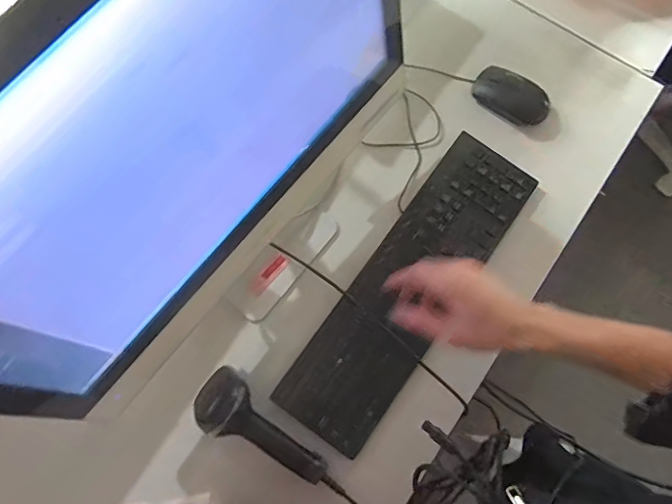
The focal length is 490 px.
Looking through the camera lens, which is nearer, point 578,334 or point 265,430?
point 578,334

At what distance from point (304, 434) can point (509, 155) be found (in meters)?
0.467

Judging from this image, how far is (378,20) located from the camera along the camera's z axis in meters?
0.515

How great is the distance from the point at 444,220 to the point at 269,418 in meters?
0.338

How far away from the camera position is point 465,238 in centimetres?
65.9

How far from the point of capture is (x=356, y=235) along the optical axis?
66.6 cm

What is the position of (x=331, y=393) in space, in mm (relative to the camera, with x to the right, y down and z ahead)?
(-6, 177, 612)

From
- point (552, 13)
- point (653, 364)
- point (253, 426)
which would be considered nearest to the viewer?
point (653, 364)

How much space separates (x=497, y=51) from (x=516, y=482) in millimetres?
589

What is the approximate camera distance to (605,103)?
0.720m

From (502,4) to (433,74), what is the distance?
0.171 meters

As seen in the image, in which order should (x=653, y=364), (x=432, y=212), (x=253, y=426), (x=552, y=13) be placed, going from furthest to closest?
(x=552, y=13), (x=432, y=212), (x=253, y=426), (x=653, y=364)

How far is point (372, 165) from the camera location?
0.699 m

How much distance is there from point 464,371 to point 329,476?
0.679 ft

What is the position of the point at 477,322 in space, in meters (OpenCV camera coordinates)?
(0.142, 0.070, 0.490)

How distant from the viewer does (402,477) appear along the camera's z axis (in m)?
0.593

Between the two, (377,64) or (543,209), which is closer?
(377,64)

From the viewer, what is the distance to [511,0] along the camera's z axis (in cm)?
76.3

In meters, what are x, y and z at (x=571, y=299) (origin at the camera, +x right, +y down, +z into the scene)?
(0.643, 0.129, 1.341)

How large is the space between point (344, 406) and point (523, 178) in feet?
1.277

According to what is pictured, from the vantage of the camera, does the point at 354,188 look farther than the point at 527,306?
Yes

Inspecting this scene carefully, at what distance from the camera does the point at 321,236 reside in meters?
0.660

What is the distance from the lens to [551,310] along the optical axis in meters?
0.495
